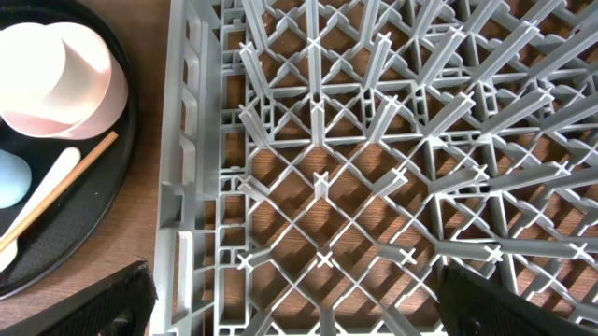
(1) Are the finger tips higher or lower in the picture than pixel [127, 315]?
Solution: higher
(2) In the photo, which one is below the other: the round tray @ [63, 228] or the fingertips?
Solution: the fingertips
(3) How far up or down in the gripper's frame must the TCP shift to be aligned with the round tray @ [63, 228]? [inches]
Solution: 4.5 down
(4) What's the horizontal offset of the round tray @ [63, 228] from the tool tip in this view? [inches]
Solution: 9.4 to the left
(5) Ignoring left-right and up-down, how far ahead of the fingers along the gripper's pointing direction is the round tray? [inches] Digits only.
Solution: 7.1
